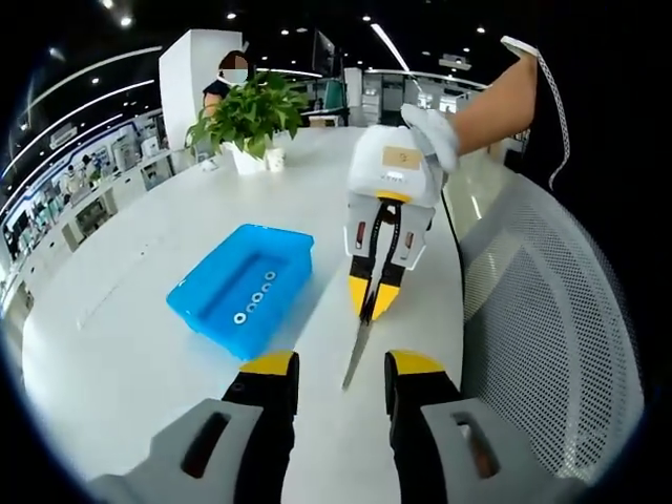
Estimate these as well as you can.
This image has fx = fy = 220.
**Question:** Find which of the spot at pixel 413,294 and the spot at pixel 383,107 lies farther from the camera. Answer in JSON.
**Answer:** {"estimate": "spot at pixel 383,107"}

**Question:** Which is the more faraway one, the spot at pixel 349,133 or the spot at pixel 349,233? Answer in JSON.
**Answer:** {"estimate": "spot at pixel 349,133"}

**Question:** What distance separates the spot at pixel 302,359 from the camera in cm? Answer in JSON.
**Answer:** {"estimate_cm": 20.1}

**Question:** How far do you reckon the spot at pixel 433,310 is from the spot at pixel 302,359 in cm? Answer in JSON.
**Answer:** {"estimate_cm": 15.8}

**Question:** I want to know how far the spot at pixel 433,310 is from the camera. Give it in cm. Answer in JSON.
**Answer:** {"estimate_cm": 24.3}

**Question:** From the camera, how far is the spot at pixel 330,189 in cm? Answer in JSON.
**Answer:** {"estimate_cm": 52.5}

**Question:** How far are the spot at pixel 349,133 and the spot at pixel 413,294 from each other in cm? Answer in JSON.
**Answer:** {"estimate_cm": 127.8}

